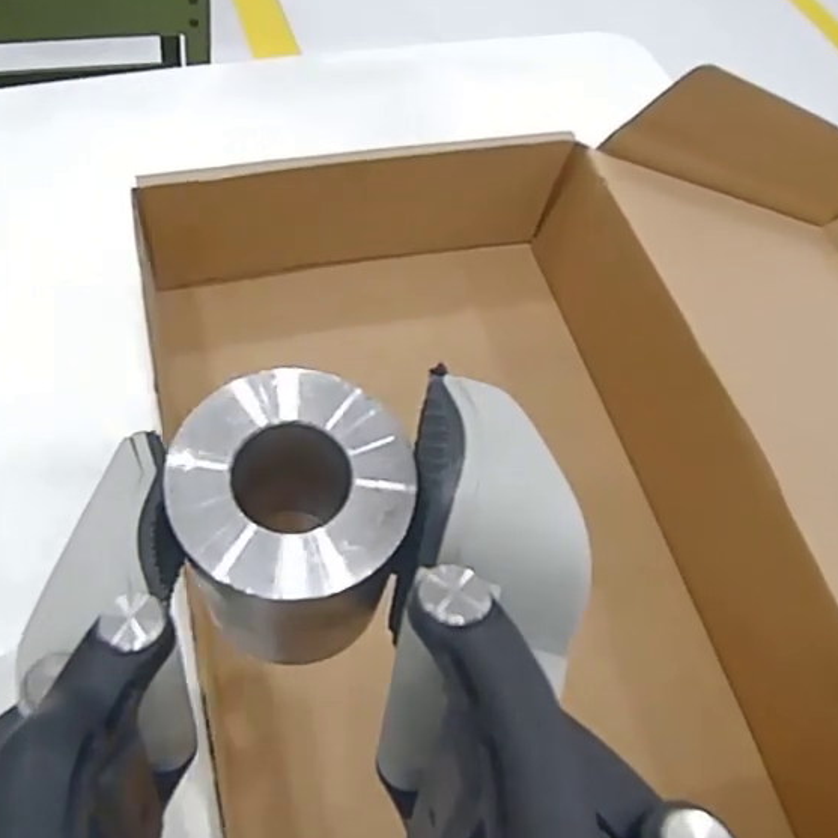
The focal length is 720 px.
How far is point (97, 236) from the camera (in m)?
0.378
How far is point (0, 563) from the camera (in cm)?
29.3
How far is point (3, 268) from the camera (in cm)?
36.6
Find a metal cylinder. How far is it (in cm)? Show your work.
Pixel: (300, 584)
Endpoints: (188, 560), (412, 459)
Apparent size = sqrt((412 - 188)^2 + (560 - 459)^2) = 246 px
Real size: about 3.7 cm
Distance from the camera = focal length * real size / apparent size = 720 * 3.7 / 246 = 10.8 cm
